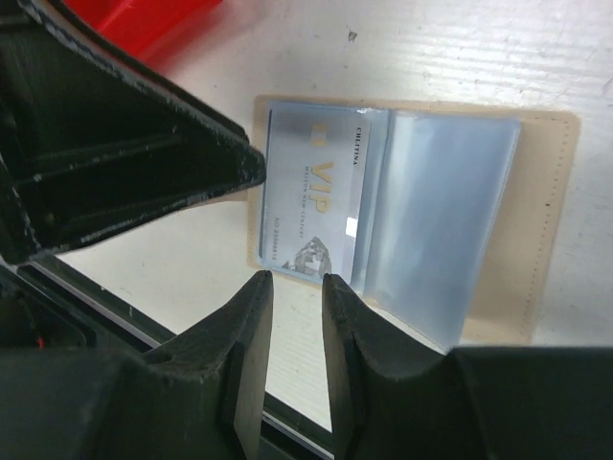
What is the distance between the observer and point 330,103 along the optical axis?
21.8 centimetres

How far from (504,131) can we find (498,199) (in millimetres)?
26

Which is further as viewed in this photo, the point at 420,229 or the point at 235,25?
the point at 235,25

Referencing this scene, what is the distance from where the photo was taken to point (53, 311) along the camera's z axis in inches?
15.43

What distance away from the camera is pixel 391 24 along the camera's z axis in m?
0.195

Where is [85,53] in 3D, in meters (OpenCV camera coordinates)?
(-0.062, -0.050, 0.115)

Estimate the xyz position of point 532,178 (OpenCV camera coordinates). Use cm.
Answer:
(9.5, -2.2, 17.4)

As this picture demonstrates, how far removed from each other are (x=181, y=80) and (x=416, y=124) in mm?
160

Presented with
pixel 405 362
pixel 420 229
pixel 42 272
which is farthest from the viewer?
pixel 42 272

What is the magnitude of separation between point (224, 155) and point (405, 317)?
0.390 feet

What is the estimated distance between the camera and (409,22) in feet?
0.626

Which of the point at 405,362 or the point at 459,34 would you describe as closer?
the point at 405,362

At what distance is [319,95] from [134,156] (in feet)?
0.386

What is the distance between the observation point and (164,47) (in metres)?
0.272

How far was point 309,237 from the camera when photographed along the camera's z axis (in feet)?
0.760

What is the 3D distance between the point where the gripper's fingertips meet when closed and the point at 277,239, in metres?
0.098

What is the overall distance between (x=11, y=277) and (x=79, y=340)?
0.415ft

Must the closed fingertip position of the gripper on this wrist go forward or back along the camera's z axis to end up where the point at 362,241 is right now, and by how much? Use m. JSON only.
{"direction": "forward", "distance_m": 0.064}

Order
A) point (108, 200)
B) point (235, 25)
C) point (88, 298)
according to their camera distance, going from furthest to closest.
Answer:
1. point (88, 298)
2. point (235, 25)
3. point (108, 200)

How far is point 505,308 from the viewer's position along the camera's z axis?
19.0 cm

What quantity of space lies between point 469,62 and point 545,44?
0.029m

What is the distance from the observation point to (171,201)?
0.144 meters

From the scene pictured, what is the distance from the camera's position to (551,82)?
0.167m

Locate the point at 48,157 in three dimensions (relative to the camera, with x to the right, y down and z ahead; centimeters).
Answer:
(-7.7, -2.1, 12.2)

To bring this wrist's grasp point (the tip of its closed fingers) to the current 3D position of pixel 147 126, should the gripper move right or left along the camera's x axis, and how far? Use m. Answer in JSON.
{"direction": "left", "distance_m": 0.047}

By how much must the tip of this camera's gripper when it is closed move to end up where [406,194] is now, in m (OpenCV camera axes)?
(0.051, -0.035, 0.049)

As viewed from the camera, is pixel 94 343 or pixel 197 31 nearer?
pixel 197 31
